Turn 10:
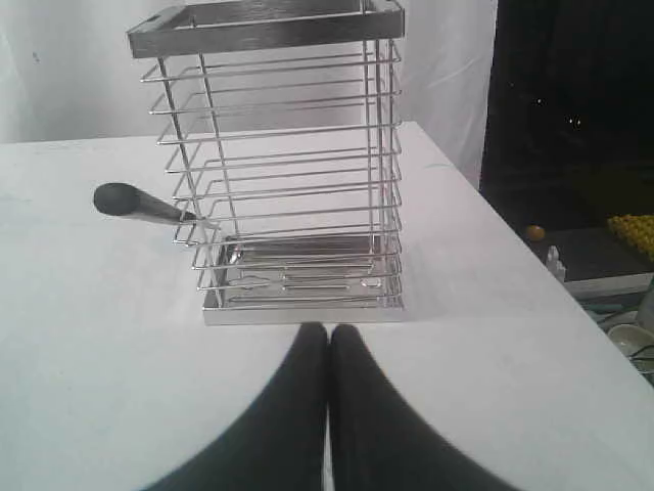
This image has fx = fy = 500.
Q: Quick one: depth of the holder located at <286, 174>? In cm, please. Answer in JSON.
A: {"value_cm": 61.0}
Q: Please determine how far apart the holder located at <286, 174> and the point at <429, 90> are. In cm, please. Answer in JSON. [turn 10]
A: {"value_cm": 30.2}
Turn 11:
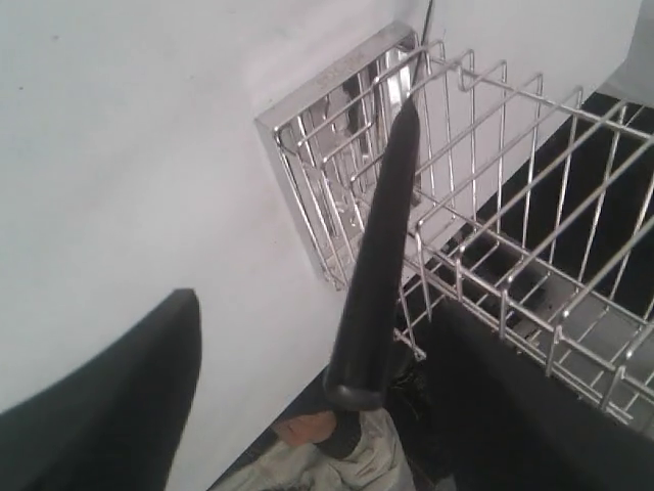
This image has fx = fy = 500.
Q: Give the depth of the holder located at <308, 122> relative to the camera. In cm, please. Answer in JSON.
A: {"value_cm": 27.7}
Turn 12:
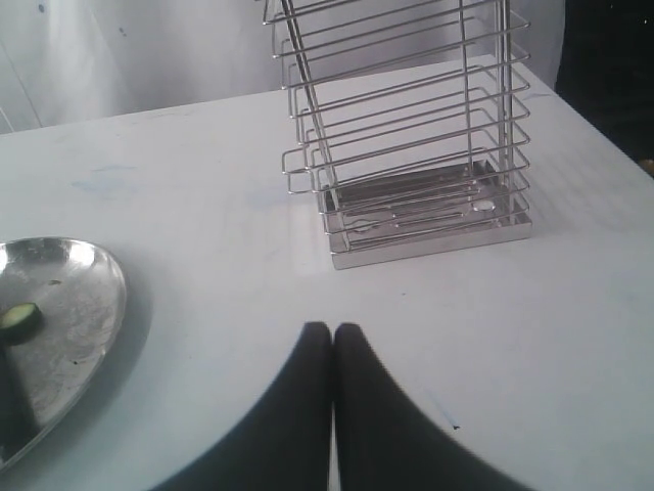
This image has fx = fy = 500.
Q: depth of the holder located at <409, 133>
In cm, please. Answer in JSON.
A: {"value_cm": 57.3}
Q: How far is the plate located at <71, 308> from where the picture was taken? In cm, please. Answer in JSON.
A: {"value_cm": 39.9}
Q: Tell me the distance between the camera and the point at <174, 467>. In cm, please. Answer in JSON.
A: {"value_cm": 28.6}
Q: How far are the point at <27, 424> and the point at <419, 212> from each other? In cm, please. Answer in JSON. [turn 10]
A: {"value_cm": 39.0}
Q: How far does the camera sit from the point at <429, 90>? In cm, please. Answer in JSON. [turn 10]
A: {"value_cm": 77.6}
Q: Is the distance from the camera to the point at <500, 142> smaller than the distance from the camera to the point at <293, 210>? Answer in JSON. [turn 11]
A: {"value": false}
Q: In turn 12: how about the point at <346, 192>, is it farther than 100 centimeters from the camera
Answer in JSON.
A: {"value": false}
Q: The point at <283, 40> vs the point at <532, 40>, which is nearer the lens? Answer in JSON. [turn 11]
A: {"value": "point at <283, 40>"}
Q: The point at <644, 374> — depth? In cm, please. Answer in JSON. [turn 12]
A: {"value_cm": 29.0}
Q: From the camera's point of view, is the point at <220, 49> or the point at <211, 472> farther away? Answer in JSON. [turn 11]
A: {"value": "point at <211, 472>"}
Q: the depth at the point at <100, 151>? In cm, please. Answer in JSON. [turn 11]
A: {"value_cm": 20.9}
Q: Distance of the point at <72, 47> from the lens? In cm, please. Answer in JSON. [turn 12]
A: {"value_cm": 72.5}
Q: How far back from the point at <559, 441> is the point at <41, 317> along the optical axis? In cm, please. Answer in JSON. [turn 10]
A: {"value_cm": 10.1}
